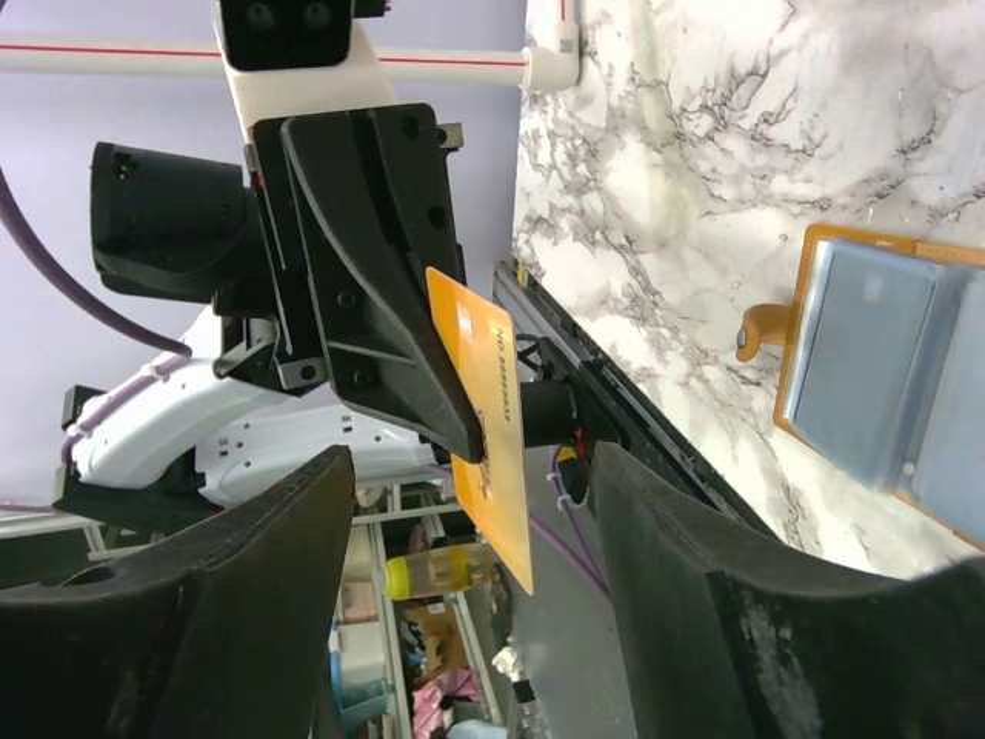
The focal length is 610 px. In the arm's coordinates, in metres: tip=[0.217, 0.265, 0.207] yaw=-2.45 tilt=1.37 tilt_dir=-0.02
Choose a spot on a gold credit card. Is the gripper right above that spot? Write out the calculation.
Gold credit card: pixel (473, 327)
Going straight down, the gripper lands at: (512, 449)
Offset right in the image ≈ -0.012 m
Offset up in the image ≈ 0.029 m
Image right, in the arm's axes = (cos(yaw), sin(yaw)) = (cos(-2.45), sin(-2.45)) = (-0.770, -0.638)
Image up, in the arm's axes = (-sin(yaw), cos(yaw)) = (0.638, -0.770)
Move = offset right × image right + offset up × image up = -0.012 × (-0.770, -0.638) + 0.029 × (0.638, -0.770) = (0.028, -0.015) m
Goal = tip + move = (0.217, 0.265) + (0.028, -0.015) = (0.245, 0.250) m
Distance to move = √(0.028² + (-0.015)²) = 0.032 m
Lined up (within 0.02 m)? 0.032 ≥ 0.02, so no
